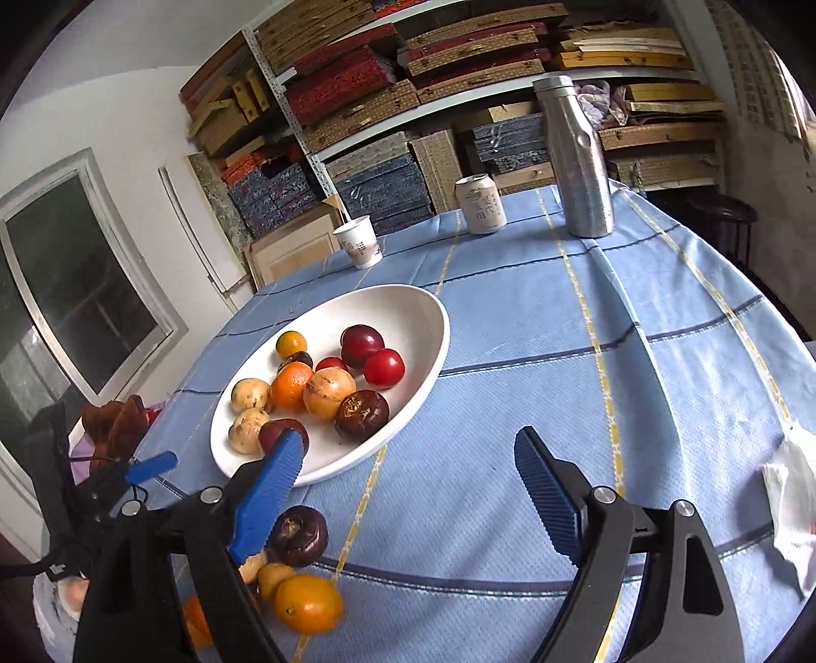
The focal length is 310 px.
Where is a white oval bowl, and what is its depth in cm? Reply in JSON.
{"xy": [412, 321], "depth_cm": 30.9}
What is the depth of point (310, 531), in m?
0.163
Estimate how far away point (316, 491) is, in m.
0.210
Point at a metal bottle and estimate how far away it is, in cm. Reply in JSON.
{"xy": [574, 146], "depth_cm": 27.5}
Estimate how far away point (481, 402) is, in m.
0.219
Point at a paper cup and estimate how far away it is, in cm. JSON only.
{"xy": [355, 235], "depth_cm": 51.7}
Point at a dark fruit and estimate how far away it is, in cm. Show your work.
Pixel: (361, 415)
Edges: (339, 431), (383, 397)
Apparent size = √((383 − 339)² + (431 − 397)²) = 56 px
Physical size ≈ 4.1 cm
Depth = focal length × physical size ÷ apparent size = 310 × 4.1 ÷ 56 = 22.7 cm
